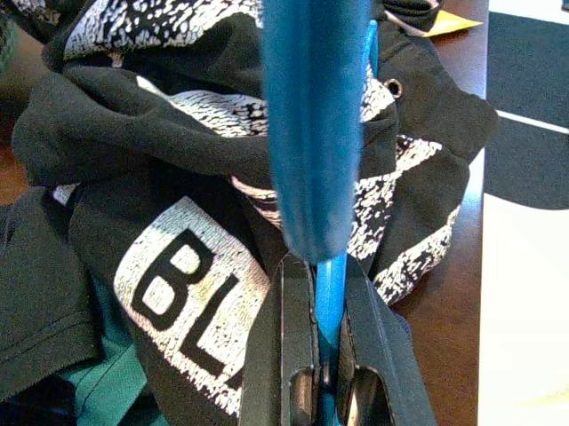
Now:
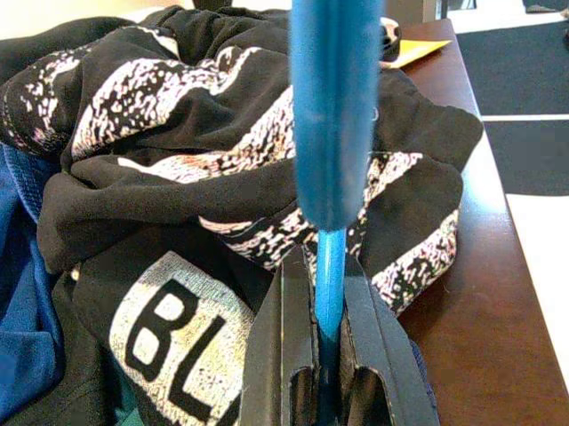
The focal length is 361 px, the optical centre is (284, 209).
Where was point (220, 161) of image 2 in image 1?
[250, 108]
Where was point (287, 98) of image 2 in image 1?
hidden
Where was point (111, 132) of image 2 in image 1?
[125, 34]
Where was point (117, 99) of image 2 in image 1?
out of view
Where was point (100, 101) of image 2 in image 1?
out of view
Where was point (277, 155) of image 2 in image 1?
hidden
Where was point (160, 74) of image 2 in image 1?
out of view
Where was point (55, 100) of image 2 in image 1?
out of view
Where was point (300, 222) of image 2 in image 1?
hidden
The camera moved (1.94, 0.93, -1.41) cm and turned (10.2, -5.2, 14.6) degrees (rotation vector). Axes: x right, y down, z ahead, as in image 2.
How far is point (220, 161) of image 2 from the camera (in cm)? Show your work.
Same point in image 1: (250, 108)
Lens distortion: small
With the camera's turn undone = (250, 108) rotated by (-10.2, 5.2, -14.6) degrees = (268, 182)
Shift in x = 268 - 220 = 48 px
Pixels from centre = 268 - 284 = -16 px
Depth = (focal length · move right - pixels from centre · move ahead) / shift = (361 · 1.94 - (-16) · (-1.41)) / 48 = (700.34 - 22.56) / 48 = 677.78 / 48 = 14.1 cm
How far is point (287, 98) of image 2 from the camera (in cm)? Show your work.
Same point in image 1: hidden, so can't triangulate
Depth ≈ 15.0 cm
